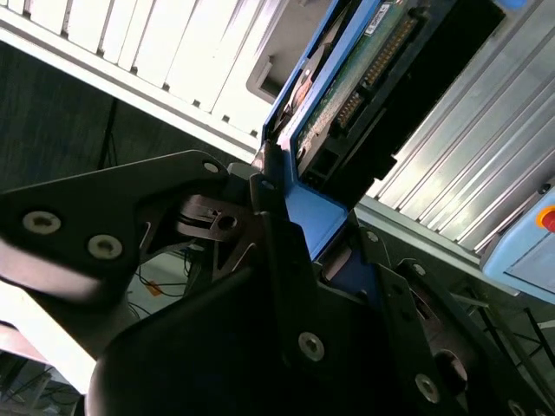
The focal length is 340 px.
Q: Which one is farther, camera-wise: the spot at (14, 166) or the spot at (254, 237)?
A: The spot at (14, 166) is the more distant one.
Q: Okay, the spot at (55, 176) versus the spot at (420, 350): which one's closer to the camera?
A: The spot at (420, 350) is the nearer one.
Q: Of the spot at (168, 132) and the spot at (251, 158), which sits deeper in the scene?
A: The spot at (168, 132) lies farther out.
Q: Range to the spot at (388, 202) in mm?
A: I'd estimate 496 millimetres.
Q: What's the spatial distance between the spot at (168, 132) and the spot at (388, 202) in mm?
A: I'd say 993 millimetres.
